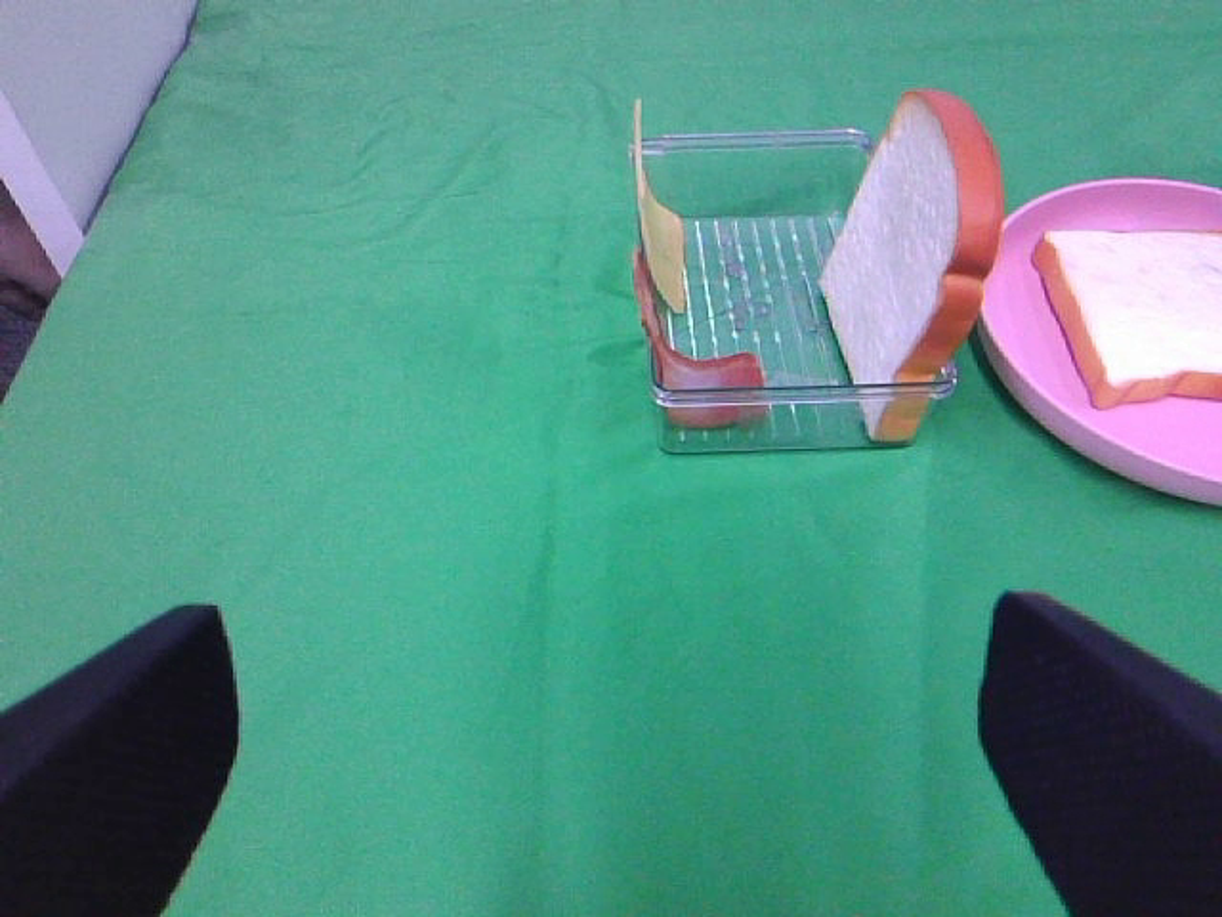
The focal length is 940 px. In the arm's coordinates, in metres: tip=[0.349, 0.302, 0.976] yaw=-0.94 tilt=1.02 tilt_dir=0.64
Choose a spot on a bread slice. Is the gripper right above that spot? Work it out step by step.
Bread slice: pixel (1135, 297)
Spot straight below the gripper: below the image
Offset right in the image ≈ 0.260 m
Offset up in the image ≈ 0.283 m
Image right, in the arm's axes = (cos(yaw), sin(yaw)) = (cos(-0.94), sin(-0.94)) = (0.590, -0.808)
Image up, in the arm's axes = (-sin(yaw), cos(yaw)) = (0.808, 0.590)
Move = offset right × image right + offset up × image up = 0.260 × (0.590, -0.808) + 0.283 × (0.808, 0.590) = (0.382, -0.043) m
Goal = tip + move = (0.349, 0.302) + (0.382, -0.043) = (0.731, 0.259) m
Distance to move = √(0.382² + (-0.043)²) = 0.384 m
Lined up (within 0.02 m)? 0.384 ≥ 0.02, so no
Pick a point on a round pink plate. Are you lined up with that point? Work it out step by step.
Round pink plate: pixel (1165, 444)
Spot straight below the gripper: below the image
Offset right in the image ≈ 0.261 m
Offset up in the image ≈ 0.211 m
Image right, in the arm's axes = (cos(yaw), sin(yaw)) = (cos(-0.94), sin(-0.94)) = (0.590, -0.808)
Image up, in the arm's axes = (-sin(yaw), cos(yaw)) = (0.808, 0.590)
Move = offset right × image right + offset up × image up = 0.261 × (0.590, -0.808) + 0.211 × (0.808, 0.590) = (0.324, -0.086) m
Goal = tip + move = (0.349, 0.302) + (0.324, -0.086) = (0.673, 0.216) m
Distance to move = √(0.324² + (-0.086)²) = 0.335 m
Lined up (within 0.02 m)? 0.335 ≥ 0.02, so no
